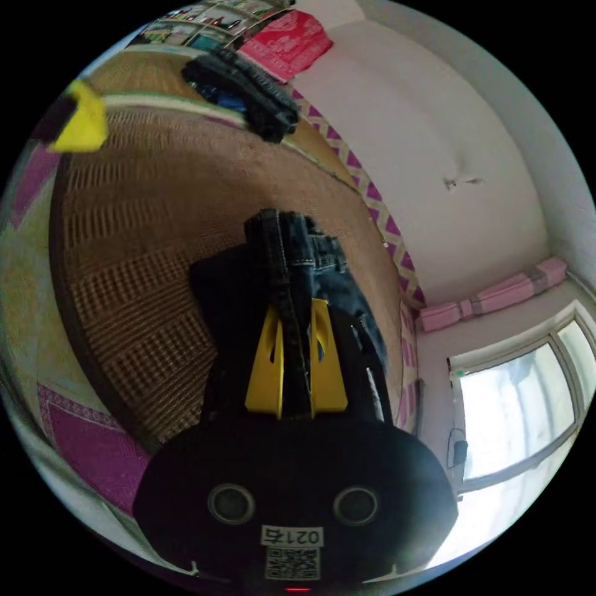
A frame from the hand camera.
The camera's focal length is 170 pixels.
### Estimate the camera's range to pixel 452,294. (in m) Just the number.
1.858

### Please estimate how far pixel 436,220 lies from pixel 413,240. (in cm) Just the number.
40.5

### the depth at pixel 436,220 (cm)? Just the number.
157.7

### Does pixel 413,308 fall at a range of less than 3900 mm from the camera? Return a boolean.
true

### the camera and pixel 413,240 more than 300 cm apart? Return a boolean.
false

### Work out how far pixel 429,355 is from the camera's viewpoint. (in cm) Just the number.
152.8

